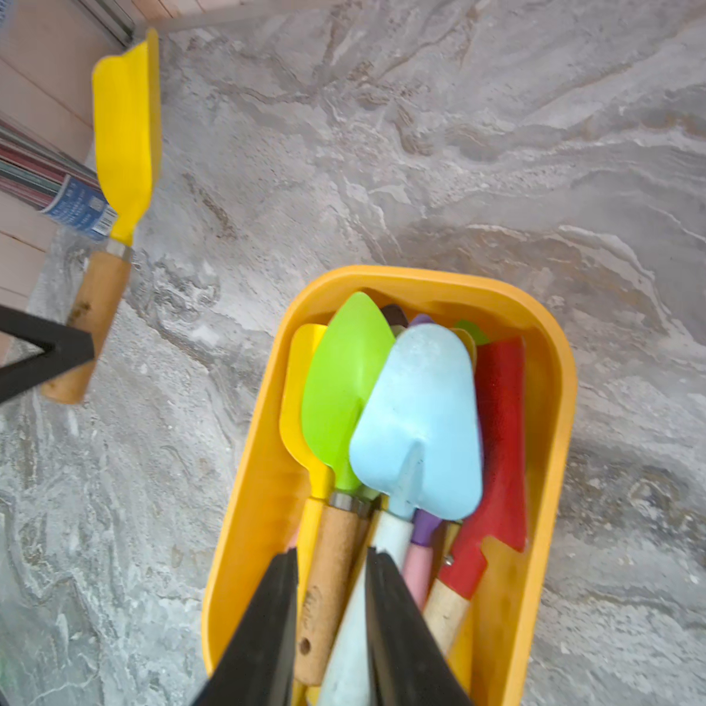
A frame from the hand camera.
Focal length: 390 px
1. Is 200 mm more than the distance from the fingertips to the red shovel at (x=496, y=520)? (yes/no)
Yes.
2. Should the TCP slide left or right to align with the yellow shovel at (x=127, y=77)?
Pretty sure it's left.
3. What lateral correction lines the TCP up with the light blue shovel at (x=413, y=445)? [millimeters] No need to be exact.
Looks like 42 mm to the right.
4. Looking down the gripper's axis, how far ahead of the tips is the light blue shovel at (x=413, y=445)? [millimeters] No need to be exact.
Roughly 112 mm.
